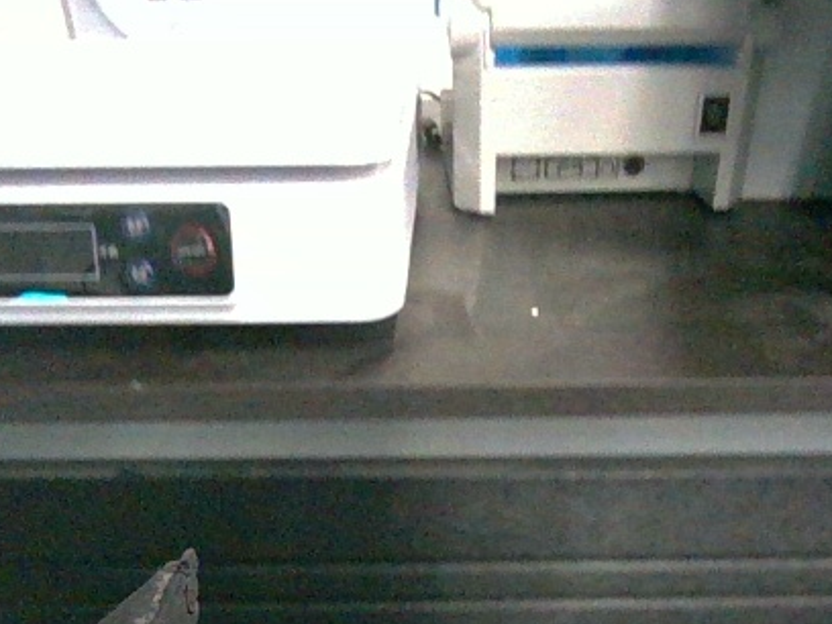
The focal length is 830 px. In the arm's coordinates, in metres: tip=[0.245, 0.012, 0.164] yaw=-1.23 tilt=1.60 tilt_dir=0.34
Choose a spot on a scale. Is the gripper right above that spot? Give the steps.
Scale: pixel (88, 176)
Spot straight below the gripper: below the picture
Gap right in the picture: about -0.143 m
Gap up in the picture: about 0.224 m
Picture right, in the arm's axes = (cos(yaw), sin(yaw)) = (cos(-1.23), sin(-1.23)) = (0.334, -0.942)
Picture up, in the arm's axes = (-sin(yaw), cos(yaw)) = (0.942, 0.334)
Move = gap right * picture right + gap up * picture up = -0.143 * (0.334, -0.942) + 0.224 * (0.942, 0.334) = (0.163, 0.210) m
Goal = tip + move = (0.245, 0.012) + (0.163, 0.210) = (0.408, 0.222) m
Length of the move = sqrt(0.163^2 + 0.210^2) = 0.266 m
Lined up (within 0.02 m)? 0.266 >= 0.02, so no
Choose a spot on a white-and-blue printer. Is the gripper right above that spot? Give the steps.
White-and-blue printer: pixel (606, 43)
Spot straight below the gripper: below the picture
Gap right in the picture: about 0.071 m
Gap up in the picture: about 0.410 m
Picture right, in the arm's axes = (cos(yaw), sin(yaw)) = (cos(-1.23), sin(-1.23)) = (0.334, -0.942)
Picture up, in the arm's axes = (-sin(yaw), cos(yaw)) = (0.942, 0.334)
Move = gap right * picture right + gap up * picture up = 0.071 * (0.334, -0.942) + 0.410 * (0.942, 0.334) = (0.410, 0.070) m
Goal = tip + move = (0.245, 0.012) + (0.410, 0.070) = (0.655, 0.082) m
Length of the move = sqrt(0.410^2 + 0.070^2) = 0.416 m
Lined up (within 0.02 m)? 0.416 >= 0.02, so no
